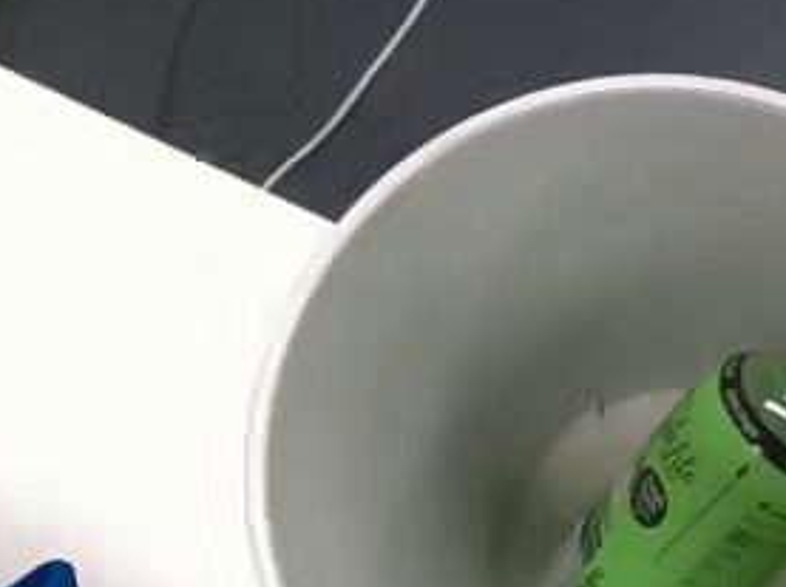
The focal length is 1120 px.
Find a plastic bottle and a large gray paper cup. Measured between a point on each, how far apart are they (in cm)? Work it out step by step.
Plastic bottle: pixel (699, 520), depth ≈ 36.2 cm
Large gray paper cup: pixel (373, 310), depth ≈ 34.8 cm
Offset in the image plane ≈ 12.5 cm
Depth offset = 36.2 - 34.8 = 1.4 cm
Distance = sqrt(offset in the image plane^2 + depth offset^2) = sqrt(12.5^2 + 1.4^2) = 12.6 cm
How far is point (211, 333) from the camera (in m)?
0.58
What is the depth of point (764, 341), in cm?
44.3
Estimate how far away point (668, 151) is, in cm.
34.6
